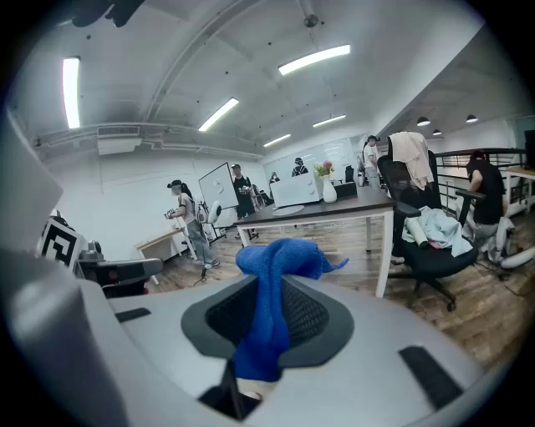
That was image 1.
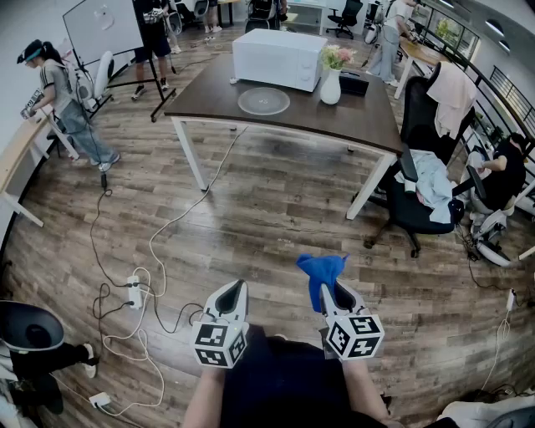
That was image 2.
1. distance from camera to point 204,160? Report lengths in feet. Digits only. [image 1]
12.7
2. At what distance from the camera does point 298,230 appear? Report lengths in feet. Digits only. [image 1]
8.8
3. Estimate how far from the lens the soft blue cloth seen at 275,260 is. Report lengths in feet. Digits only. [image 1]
0.4
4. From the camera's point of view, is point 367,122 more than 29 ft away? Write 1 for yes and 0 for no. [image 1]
0
